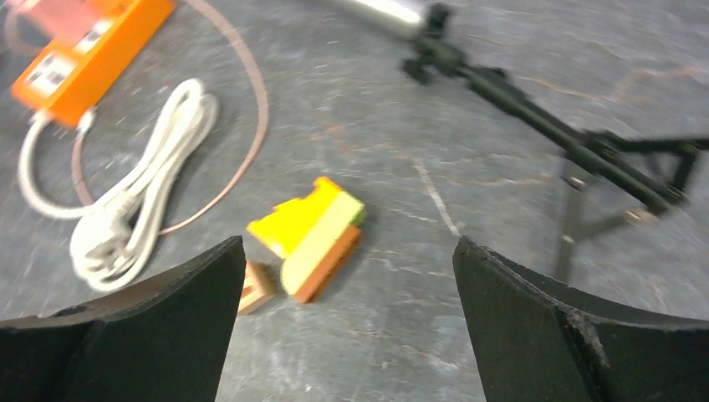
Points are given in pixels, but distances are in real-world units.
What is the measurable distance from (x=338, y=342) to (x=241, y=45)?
280mm

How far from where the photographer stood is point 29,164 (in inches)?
12.71

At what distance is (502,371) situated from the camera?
10.1 centimetres

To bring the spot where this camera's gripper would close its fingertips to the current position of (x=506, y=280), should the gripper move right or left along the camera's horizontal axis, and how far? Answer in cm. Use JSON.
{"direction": "right", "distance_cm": 4.4}

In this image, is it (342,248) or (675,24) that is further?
(675,24)

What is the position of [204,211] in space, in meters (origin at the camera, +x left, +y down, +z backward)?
(0.124, 0.008, -0.301)

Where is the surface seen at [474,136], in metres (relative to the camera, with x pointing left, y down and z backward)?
(-0.101, -0.054, -0.299)

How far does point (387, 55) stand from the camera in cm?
32.6

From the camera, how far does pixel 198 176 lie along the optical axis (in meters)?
0.311

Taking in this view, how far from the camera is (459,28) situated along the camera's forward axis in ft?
1.074

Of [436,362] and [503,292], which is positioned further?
[436,362]

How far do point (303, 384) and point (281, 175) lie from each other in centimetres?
16.2

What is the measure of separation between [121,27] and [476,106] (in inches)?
12.80

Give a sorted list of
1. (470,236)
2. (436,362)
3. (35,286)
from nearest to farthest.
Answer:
(436,362) < (470,236) < (35,286)

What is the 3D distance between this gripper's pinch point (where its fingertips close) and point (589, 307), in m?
0.090

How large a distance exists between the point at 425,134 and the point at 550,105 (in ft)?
0.350

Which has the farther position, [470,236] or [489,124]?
[489,124]

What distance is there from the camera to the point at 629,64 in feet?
0.997

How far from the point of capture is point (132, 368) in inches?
2.87

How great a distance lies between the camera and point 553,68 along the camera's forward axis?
0.309 m

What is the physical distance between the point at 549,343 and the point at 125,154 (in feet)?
1.168

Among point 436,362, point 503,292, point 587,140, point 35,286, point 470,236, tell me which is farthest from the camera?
point 35,286

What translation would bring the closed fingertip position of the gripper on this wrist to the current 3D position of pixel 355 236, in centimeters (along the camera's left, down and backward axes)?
(-0.4, 0.8, -10.8)

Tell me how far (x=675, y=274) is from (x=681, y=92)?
15.0cm

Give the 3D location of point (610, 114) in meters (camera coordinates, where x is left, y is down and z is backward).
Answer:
(-0.212, -0.072, -0.294)

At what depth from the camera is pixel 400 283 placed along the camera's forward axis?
274 mm

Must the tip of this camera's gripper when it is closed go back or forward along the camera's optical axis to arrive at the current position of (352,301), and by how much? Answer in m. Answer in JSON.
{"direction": "forward", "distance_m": 0.124}
